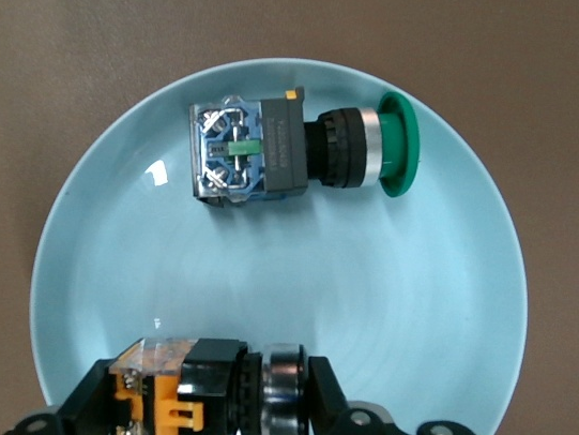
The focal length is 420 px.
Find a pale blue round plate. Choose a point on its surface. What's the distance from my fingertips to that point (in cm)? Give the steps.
Where the fingertips would meet: pixel (213, 373), depth ≈ 16.4 cm
Pale blue round plate: pixel (404, 287), depth ≈ 17.1 cm
Forward = object depth − fingertip depth = 17.1 − 16.4 = 0.7 cm
Right of the fingertips ≈ 7.8 cm
Down from the fingertips ≈ -3.3 cm
Straight-line distance = √(forward² + right² + down²) = √(0.7² + 7.8² + (-3.3)²) = 8.5 cm
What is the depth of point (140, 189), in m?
0.167
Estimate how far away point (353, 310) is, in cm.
17.0
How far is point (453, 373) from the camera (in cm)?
17.0
